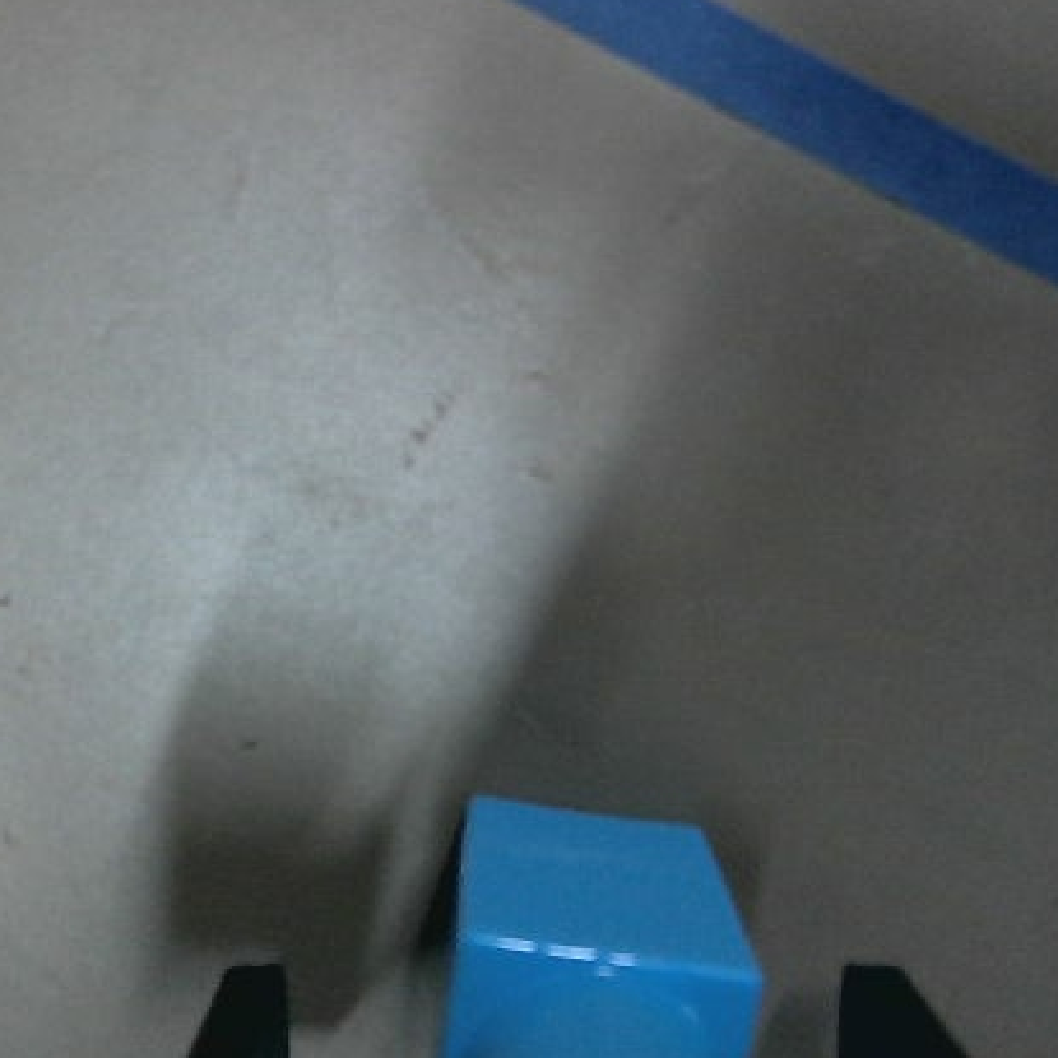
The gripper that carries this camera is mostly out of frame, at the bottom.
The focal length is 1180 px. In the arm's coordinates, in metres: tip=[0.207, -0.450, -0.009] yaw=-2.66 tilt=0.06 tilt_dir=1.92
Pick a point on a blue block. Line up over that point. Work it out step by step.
Blue block: pixel (605, 998)
Going straight down, the gripper lands at: (574, 1003)
Error right in the picture ≈ 0.001 m
Error up in the picture ≈ 0.021 m
Picture right, in the arm's axes = (cos(yaw), sin(yaw)) = (cos(-2.66), sin(-2.66)) = (-0.886, -0.463)
Picture up, in the arm's axes = (-sin(yaw), cos(yaw)) = (0.463, -0.886)
Move = error right · picture right + error up · picture up = 0.001 · (-0.886, -0.463) + 0.021 · (0.463, -0.886) = (0.009, -0.019) m
Goal = tip + move = (0.207, -0.450) + (0.009, -0.019) = (0.216, -0.469) m
Length of the move = √(0.009² + (-0.019)²) = 0.021 m
Lined up already (within 0.02 m)? 0.021 ≥ 0.02, so no
